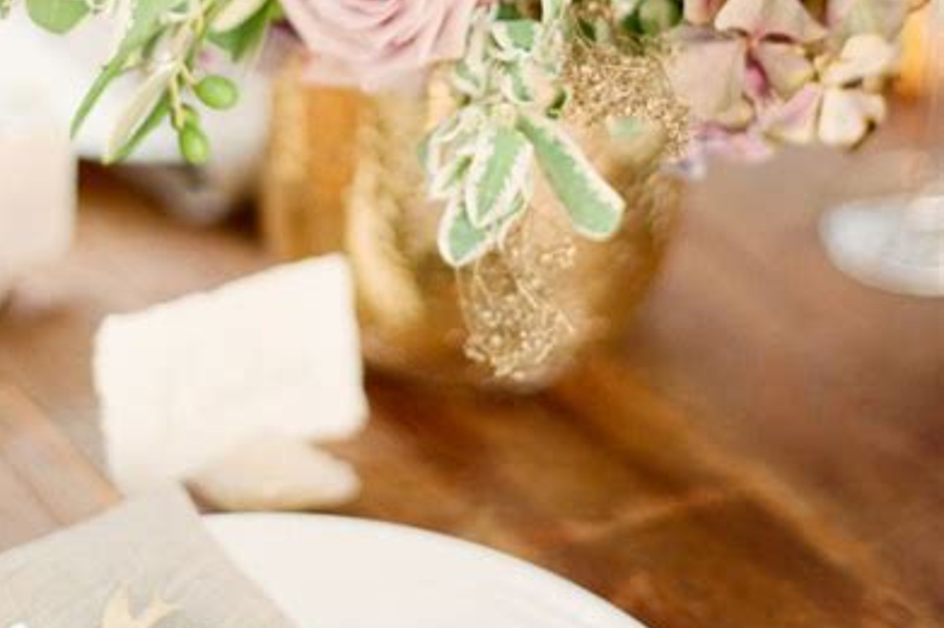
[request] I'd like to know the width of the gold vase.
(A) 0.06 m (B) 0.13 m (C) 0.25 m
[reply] (B) 0.13 m
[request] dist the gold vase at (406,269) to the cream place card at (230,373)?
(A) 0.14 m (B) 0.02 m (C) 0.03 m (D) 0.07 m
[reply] (D) 0.07 m
